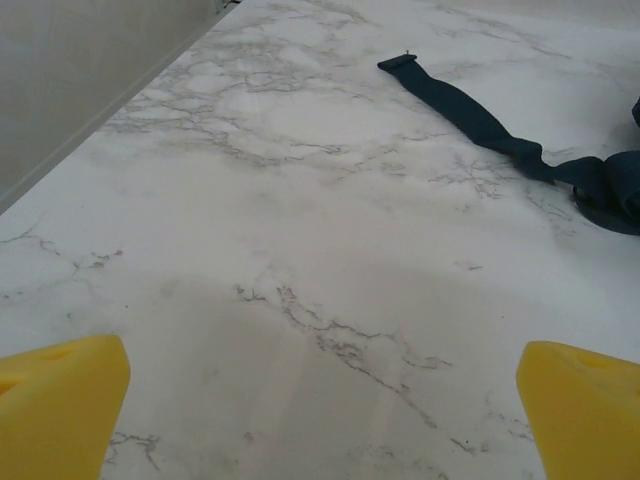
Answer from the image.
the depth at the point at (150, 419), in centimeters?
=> Approx. 14.5 cm
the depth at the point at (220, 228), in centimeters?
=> Approx. 20.0 cm
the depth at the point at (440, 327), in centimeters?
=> Approx. 16.5 cm
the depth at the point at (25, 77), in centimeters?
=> Approx. 25.1 cm
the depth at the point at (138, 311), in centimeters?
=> Approx. 17.2 cm
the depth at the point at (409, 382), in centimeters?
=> Approx. 15.2 cm
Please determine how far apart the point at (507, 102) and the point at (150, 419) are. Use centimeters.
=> Approx. 27.4 cm
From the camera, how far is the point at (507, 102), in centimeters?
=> Approx. 25.9 cm
